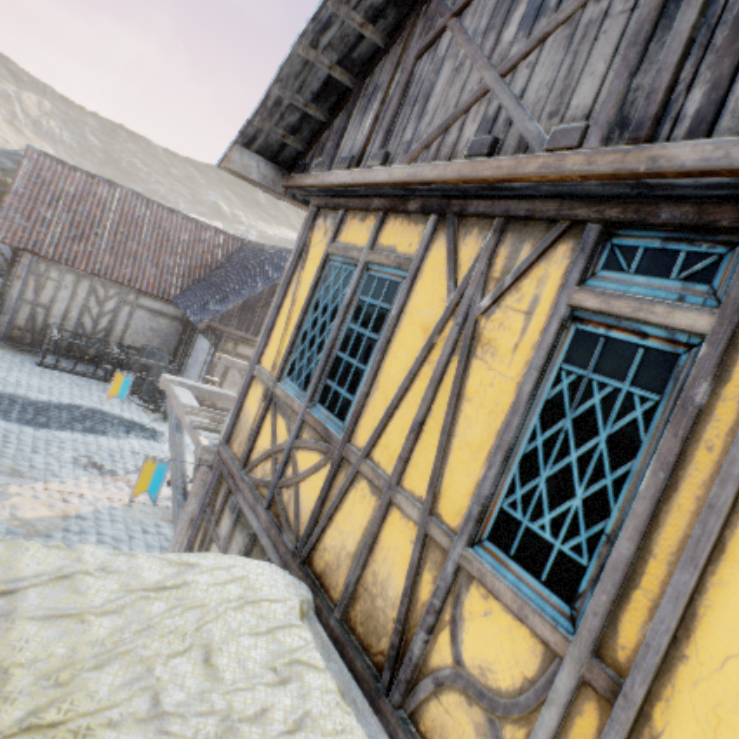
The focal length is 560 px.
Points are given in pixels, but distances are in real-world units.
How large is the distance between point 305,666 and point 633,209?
281 cm

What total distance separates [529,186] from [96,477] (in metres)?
10.9

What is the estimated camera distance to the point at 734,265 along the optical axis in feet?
6.97

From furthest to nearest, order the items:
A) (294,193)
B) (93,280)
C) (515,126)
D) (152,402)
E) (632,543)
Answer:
(93,280) → (152,402) → (294,193) → (515,126) → (632,543)

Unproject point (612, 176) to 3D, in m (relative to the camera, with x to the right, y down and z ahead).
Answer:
(1.07, -0.85, 2.38)

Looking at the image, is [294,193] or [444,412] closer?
[444,412]

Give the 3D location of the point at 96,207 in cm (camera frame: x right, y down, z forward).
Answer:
(-938, -560, 1971)

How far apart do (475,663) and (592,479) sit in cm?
105

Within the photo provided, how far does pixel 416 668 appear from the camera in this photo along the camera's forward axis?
9.54 ft

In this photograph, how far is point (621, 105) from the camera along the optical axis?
2.49m

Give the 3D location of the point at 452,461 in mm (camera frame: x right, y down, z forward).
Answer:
(479, 520, 3129)

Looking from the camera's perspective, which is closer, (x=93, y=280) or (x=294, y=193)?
(x=294, y=193)

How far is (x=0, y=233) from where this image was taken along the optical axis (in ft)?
56.2

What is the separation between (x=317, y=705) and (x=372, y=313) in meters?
2.63

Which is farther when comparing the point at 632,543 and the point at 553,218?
the point at 553,218

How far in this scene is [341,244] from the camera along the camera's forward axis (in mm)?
5154

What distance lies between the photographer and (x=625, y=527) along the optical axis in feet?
7.10

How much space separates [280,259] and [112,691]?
16728mm

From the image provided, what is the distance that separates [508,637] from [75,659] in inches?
73.9

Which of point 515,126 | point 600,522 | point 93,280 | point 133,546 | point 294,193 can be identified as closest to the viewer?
point 600,522

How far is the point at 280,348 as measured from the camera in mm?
5589

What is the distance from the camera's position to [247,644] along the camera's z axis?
9.63ft

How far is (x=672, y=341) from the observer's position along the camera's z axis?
88.6 inches
